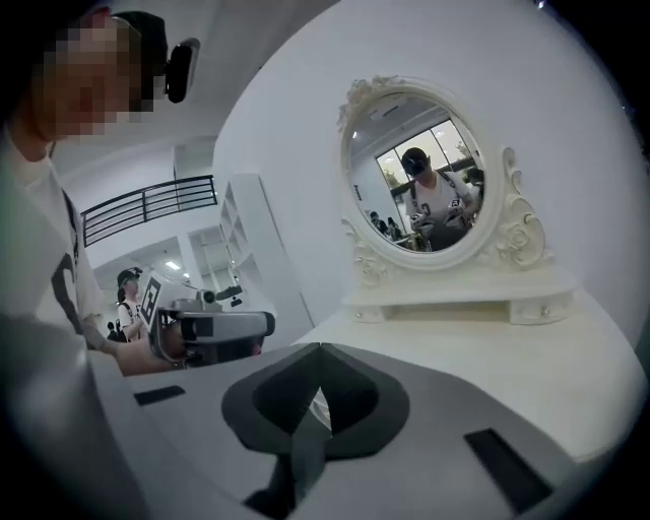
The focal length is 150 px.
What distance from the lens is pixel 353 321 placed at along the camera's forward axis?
60.8 cm

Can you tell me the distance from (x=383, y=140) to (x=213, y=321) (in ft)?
2.179

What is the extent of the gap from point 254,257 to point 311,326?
0.720 m

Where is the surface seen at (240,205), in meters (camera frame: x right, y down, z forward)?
(-0.611, -0.443, 1.017)

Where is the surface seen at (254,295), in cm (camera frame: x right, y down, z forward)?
(-71.5, 31.1, 151.7)

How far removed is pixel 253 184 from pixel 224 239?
2.663ft

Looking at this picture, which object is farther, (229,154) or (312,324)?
(229,154)

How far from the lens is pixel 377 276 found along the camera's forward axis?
59.6cm

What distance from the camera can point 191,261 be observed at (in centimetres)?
222.4

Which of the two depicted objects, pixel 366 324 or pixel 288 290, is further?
pixel 288 290

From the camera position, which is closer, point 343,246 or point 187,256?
point 343,246

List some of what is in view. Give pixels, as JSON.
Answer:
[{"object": "mirror", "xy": [421, 173]}]

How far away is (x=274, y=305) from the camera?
1.081m

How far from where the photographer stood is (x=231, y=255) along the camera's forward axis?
5.143 feet

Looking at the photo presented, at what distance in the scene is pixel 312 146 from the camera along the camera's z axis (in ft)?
2.156

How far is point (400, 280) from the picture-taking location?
53.0 centimetres

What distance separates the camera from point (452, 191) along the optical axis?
0.351 m

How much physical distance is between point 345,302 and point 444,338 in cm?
36.8
